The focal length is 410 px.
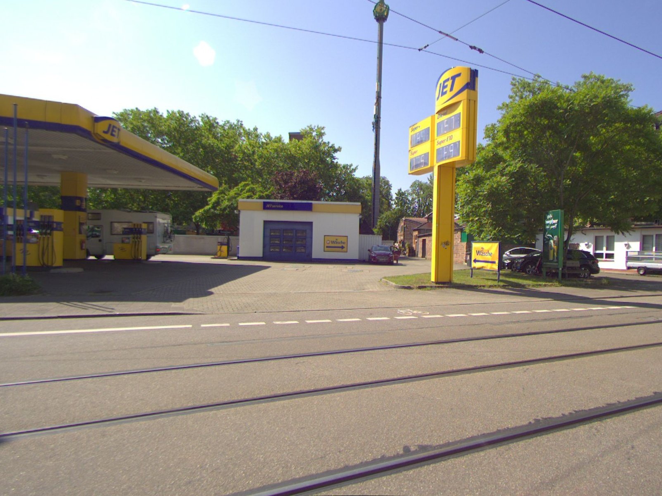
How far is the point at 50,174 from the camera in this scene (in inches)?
1036

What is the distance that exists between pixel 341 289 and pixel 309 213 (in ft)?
60.2

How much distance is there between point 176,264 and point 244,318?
14191 mm

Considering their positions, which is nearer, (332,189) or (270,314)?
(270,314)

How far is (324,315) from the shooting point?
9.23 meters

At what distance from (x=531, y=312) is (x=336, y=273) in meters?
11.1

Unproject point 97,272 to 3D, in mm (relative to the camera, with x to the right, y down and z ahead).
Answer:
(-8701, 892, 15929)

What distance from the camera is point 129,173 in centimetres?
2439

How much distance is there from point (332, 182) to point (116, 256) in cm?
3663

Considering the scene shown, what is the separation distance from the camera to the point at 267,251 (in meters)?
31.9

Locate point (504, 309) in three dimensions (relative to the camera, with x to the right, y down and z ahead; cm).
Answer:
(448, 153, 1023)

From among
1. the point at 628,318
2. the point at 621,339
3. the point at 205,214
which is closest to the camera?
the point at 621,339

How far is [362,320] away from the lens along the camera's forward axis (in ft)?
27.3

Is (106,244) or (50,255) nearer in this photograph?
(50,255)

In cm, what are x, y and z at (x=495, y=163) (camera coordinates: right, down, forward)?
(942, -465, 2265)

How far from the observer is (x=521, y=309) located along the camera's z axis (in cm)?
1024

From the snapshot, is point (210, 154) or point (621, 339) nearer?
point (621, 339)

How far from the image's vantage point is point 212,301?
1090cm

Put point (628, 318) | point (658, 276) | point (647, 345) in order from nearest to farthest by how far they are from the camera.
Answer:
1. point (647, 345)
2. point (628, 318)
3. point (658, 276)

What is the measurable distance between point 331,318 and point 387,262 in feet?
69.0

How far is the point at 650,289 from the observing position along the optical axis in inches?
642

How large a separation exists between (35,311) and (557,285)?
57.2 ft

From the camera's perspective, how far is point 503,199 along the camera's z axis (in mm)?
19416
